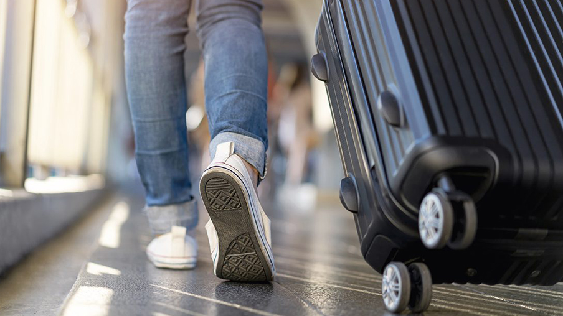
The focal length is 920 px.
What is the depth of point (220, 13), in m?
1.70
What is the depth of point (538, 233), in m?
1.39
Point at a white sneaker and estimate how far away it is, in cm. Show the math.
Location: (235, 220)
Edges: (218, 145), (250, 280)
Apparent size = sqrt((250 - 218)^2 + (280 - 145)^2) = 139 px
Real size: about 22.9 cm
Depth = focal length * real size / apparent size = 920 * 22.9 / 139 = 151.6 cm
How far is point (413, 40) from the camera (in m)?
1.39
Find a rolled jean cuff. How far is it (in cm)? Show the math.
Location: (243, 149)
Edges: (215, 136), (265, 159)
Apparent size = sqrt((265 - 215)^2 + (159 - 136)^2) = 55 px
Real size: about 9.6 cm
Depth = focal length * real size / apparent size = 920 * 9.6 / 55 = 160.6 cm
